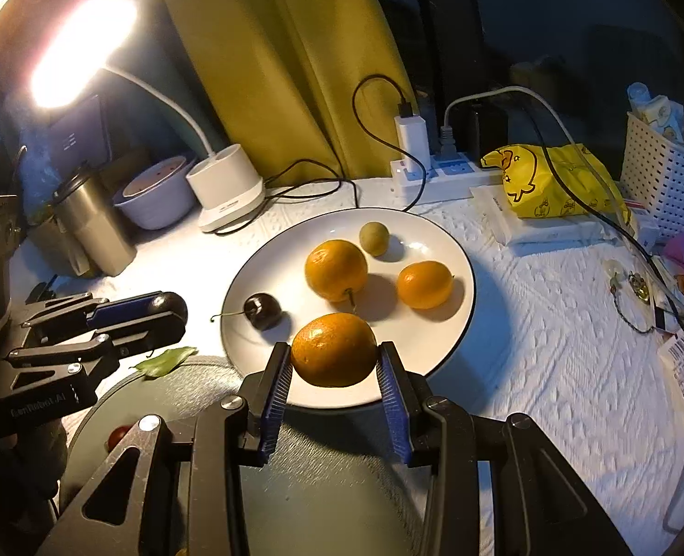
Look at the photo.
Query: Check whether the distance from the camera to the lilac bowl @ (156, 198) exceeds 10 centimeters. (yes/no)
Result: yes
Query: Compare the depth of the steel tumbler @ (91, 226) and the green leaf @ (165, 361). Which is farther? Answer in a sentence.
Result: The steel tumbler is the more distant one.
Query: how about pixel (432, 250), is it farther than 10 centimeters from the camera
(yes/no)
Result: yes
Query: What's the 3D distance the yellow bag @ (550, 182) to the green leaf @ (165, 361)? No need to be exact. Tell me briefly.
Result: Around 35 centimeters.
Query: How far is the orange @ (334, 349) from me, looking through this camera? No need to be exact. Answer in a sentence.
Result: That's 11 centimeters.
